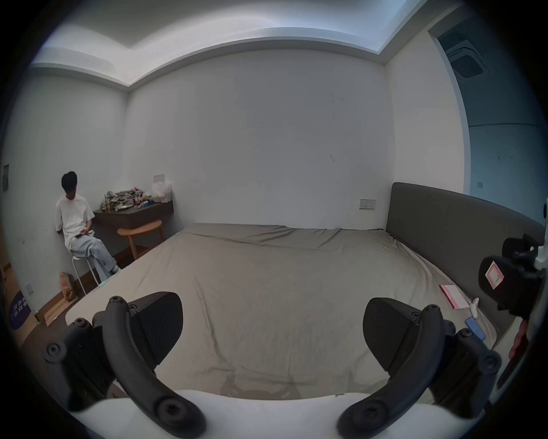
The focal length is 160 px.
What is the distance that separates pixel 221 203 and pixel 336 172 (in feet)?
3.655

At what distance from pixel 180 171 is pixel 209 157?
1.225ft

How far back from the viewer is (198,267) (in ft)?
2.668

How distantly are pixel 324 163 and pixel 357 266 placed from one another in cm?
92.6

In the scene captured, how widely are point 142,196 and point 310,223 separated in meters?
1.902

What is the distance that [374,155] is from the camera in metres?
1.275

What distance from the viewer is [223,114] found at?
4.216 ft

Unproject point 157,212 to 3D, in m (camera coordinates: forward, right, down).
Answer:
(1.329, -1.140, -0.073)

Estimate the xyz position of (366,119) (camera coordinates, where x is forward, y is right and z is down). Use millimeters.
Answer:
(1189, 870, -949)

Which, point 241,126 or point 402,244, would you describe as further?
point 241,126

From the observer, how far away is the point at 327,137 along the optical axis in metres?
1.279

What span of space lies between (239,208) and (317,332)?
49.76 inches

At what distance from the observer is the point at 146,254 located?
0.883 metres

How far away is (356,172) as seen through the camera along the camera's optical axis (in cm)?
133.8

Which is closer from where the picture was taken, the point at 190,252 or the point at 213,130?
the point at 190,252

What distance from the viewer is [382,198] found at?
137.6 cm

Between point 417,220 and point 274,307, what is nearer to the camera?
point 274,307

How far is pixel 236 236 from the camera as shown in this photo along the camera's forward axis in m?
1.277

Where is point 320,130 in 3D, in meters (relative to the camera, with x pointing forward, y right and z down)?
(1.267, 0.414, -0.793)

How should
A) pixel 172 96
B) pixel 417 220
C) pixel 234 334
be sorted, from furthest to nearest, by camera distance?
pixel 172 96 → pixel 417 220 → pixel 234 334

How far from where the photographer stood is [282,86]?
1.174m

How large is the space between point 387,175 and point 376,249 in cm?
78.6

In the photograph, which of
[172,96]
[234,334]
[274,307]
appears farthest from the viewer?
[172,96]
